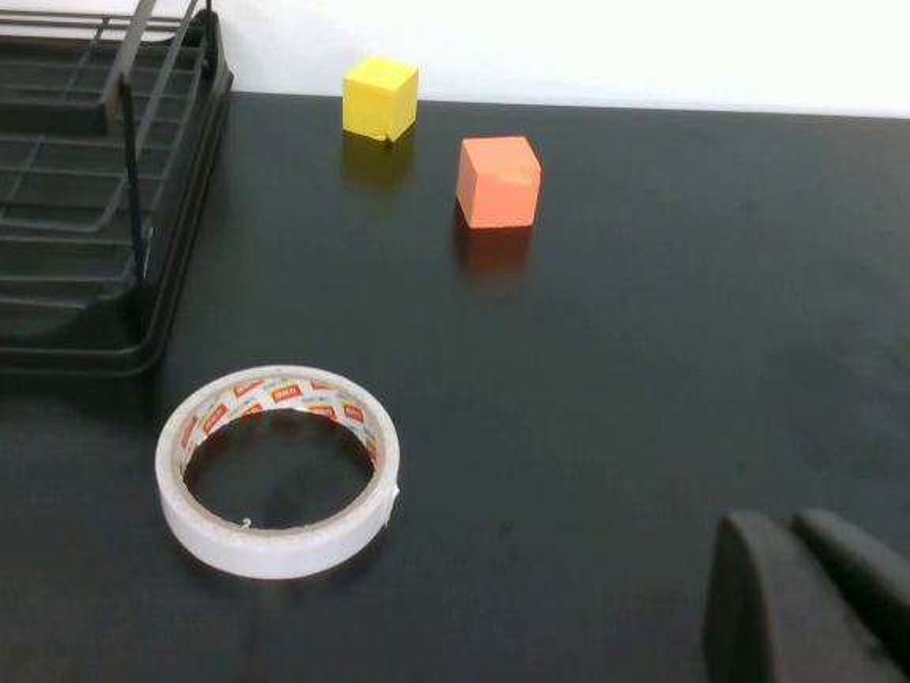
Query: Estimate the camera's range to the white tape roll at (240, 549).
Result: 35.2 cm
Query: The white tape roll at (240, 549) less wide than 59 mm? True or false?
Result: false
